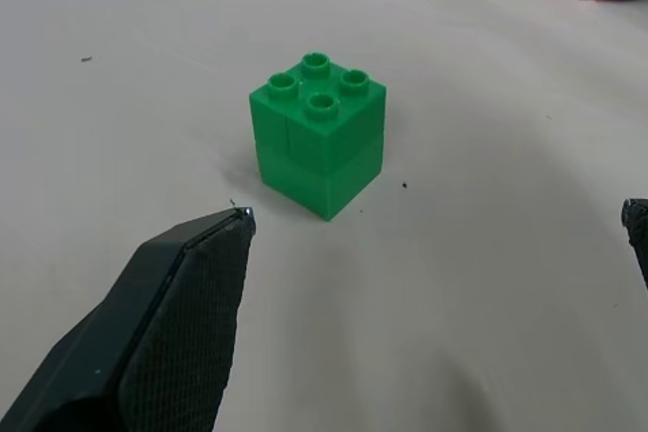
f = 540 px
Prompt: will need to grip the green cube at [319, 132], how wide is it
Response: 5.2 centimetres.

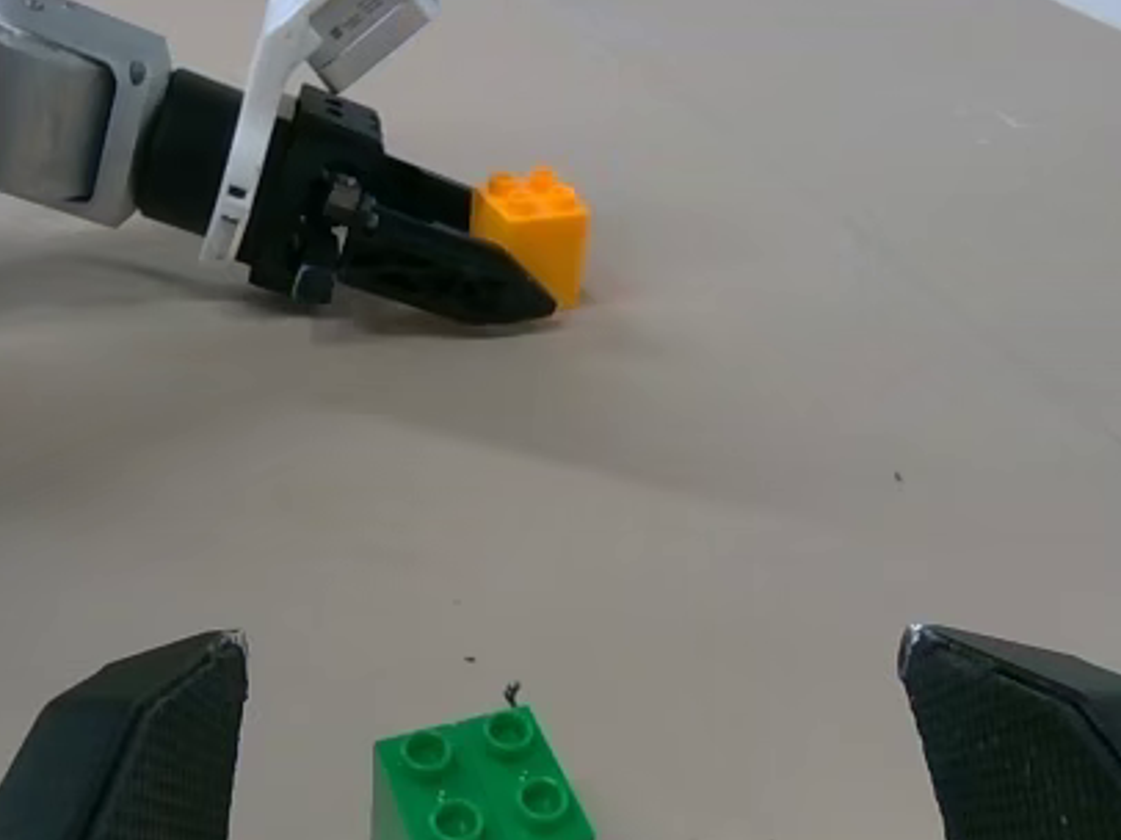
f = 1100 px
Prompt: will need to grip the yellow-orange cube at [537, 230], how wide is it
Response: 4.2 centimetres.

